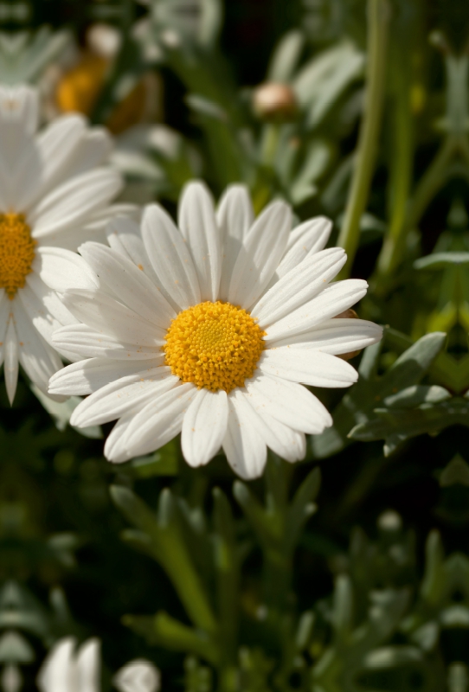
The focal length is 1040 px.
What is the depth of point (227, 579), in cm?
19.6
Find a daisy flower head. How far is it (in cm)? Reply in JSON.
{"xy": [210, 332], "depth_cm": 16.6}
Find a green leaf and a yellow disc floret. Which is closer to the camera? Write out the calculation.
Green leaf: at (170, 551), depth ~ 19.2 cm
Yellow disc floret: at (214, 346), depth ~ 16.3 cm
Comparison: 16.3 < 19.2
Closer: yellow disc floret
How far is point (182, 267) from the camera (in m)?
0.170
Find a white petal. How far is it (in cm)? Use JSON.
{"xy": [202, 237], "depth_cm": 17.1}
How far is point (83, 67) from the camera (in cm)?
25.0
